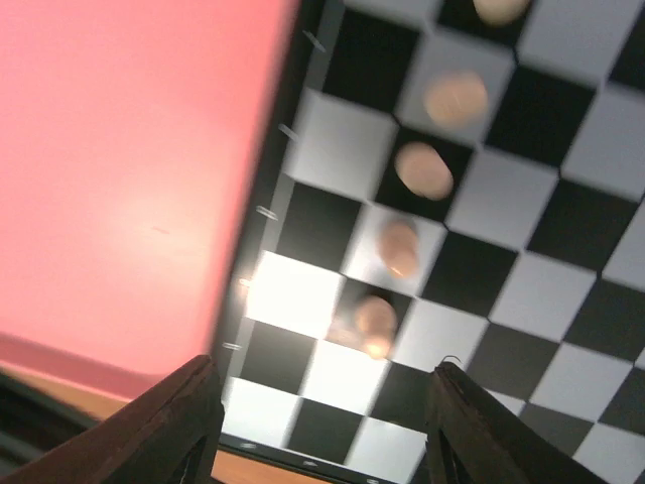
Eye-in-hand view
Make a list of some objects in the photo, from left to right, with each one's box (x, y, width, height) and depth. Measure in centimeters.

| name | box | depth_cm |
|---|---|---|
| pink plastic tray | [0, 0, 295, 398] | 16.3 |
| black and white chessboard | [223, 0, 422, 484] | 14.7 |
| wooden chess pawn | [355, 296, 41, 63] | 15.1 |
| wooden chess pawn | [378, 221, 40, 57] | 14.1 |

